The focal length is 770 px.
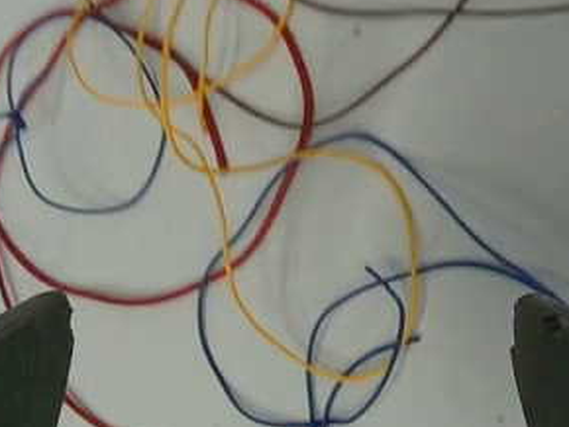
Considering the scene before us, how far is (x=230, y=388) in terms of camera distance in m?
0.317

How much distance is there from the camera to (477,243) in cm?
25.7

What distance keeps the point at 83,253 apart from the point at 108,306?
29 millimetres

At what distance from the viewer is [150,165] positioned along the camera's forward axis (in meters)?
0.337

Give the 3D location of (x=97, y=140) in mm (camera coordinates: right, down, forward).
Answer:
(-86, -34, 354)

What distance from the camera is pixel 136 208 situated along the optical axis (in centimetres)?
34.2

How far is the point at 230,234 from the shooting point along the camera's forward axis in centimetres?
31.4

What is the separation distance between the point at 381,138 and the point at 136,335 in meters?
0.148

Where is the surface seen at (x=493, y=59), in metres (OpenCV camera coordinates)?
(0.069, -0.051, 0.253)

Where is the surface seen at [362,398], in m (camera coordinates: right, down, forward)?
(0.029, 0.069, 0.283)

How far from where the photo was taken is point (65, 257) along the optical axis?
368 millimetres

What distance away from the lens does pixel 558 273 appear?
0.799 feet

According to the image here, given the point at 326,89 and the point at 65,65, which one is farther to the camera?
the point at 65,65

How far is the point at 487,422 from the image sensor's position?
0.258 m

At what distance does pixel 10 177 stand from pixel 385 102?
209 millimetres

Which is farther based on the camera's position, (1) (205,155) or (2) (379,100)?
(1) (205,155)

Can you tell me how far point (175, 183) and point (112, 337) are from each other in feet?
0.266

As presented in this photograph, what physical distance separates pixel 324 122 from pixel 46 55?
16.0 cm

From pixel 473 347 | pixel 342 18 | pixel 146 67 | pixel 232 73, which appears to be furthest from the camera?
pixel 146 67

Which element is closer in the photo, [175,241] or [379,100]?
[379,100]

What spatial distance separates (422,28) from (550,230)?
0.082 m

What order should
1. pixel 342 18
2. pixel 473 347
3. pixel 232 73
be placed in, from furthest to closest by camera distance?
pixel 232 73, pixel 342 18, pixel 473 347

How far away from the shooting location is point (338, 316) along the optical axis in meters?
0.288
